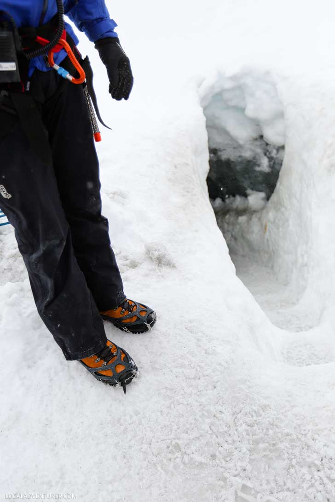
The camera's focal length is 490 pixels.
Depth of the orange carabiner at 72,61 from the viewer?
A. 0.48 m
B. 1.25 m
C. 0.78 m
B. 1.25 m
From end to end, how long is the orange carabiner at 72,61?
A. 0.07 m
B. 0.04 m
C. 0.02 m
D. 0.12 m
D. 0.12 m
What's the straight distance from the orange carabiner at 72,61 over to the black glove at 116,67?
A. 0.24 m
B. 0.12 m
A. 0.24 m
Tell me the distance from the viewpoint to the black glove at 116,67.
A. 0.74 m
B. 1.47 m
B. 1.47 m
